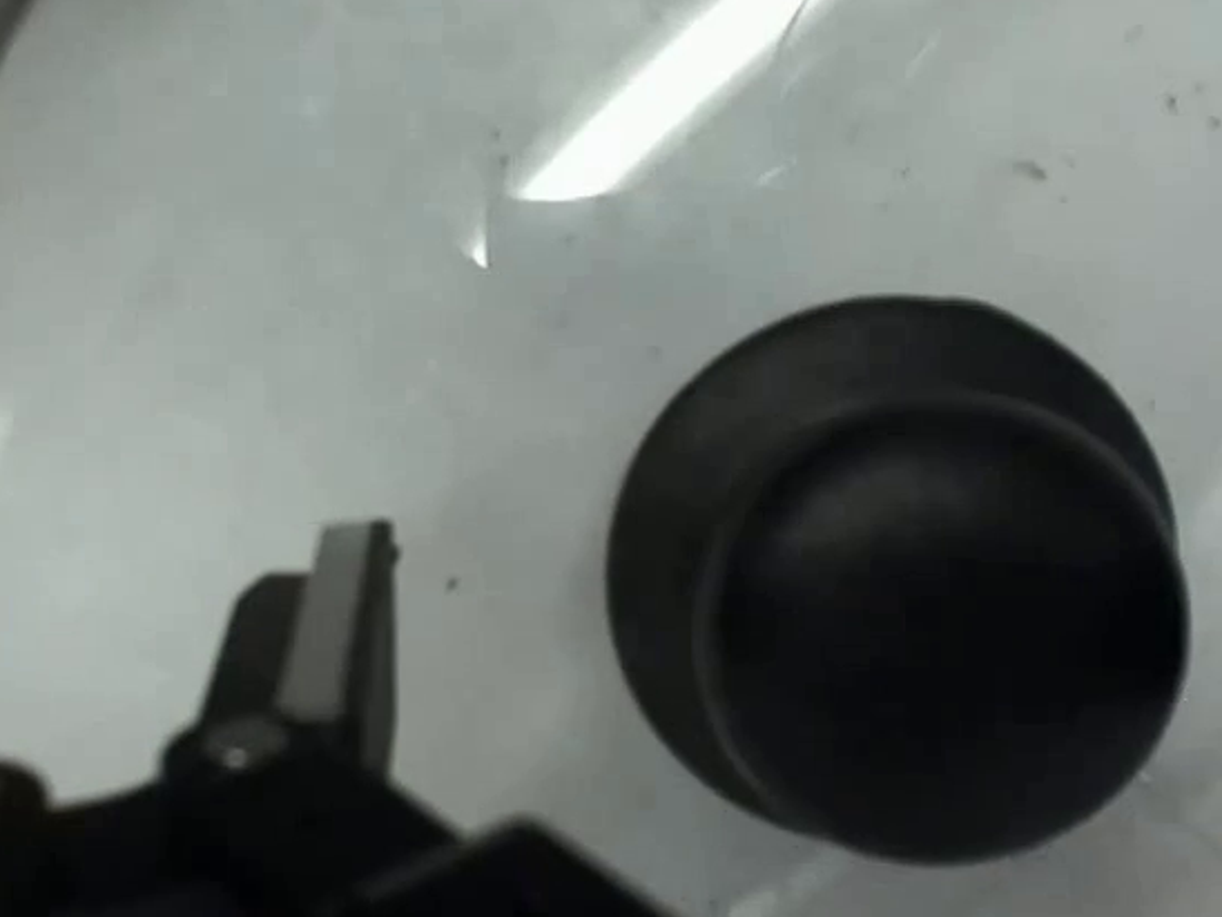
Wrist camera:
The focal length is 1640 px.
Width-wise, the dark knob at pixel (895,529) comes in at 6.6 cm.
